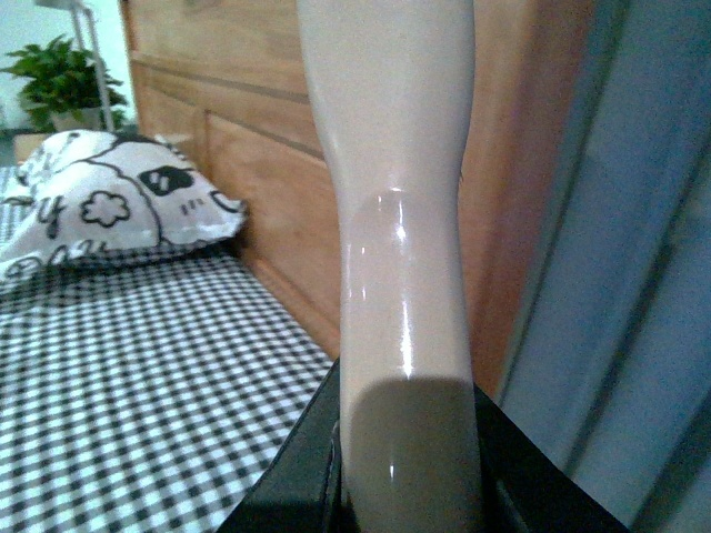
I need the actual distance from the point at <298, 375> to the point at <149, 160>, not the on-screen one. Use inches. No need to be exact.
The point at <298, 375> and the point at <149, 160> sit about 19 inches from each other.
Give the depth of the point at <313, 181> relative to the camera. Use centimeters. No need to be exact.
The z-distance from the camera to the point at <313, 181> is 57 centimeters.
